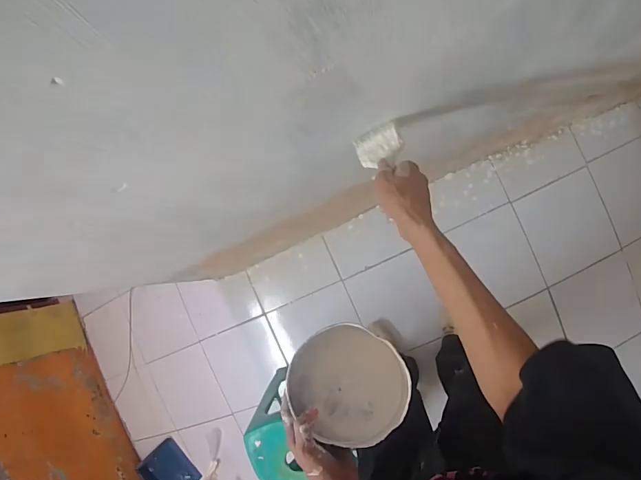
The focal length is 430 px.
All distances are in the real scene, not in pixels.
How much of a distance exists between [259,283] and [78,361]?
2.774ft

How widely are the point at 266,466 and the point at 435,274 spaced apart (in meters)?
0.759

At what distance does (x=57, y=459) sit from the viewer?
3.741 feet

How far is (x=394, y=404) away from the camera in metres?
0.511

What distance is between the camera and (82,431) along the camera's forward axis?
4.295 ft

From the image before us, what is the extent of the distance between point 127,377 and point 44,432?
43.2cm

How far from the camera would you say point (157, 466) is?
1483mm

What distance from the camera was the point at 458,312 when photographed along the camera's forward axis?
0.439 metres

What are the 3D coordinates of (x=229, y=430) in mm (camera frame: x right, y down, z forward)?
(-342, 705, 1438)

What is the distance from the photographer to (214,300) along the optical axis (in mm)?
1460

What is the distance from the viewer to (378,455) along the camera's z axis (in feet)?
2.225

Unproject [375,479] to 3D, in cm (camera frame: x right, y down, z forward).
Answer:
(9.1, 40.7, 63.2)

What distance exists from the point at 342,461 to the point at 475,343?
0.679ft

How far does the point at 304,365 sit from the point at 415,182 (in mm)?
265

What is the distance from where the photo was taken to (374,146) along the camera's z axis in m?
0.596

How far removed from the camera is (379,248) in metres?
1.304

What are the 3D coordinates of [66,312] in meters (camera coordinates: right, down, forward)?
(-1.048, 0.290, 1.503)
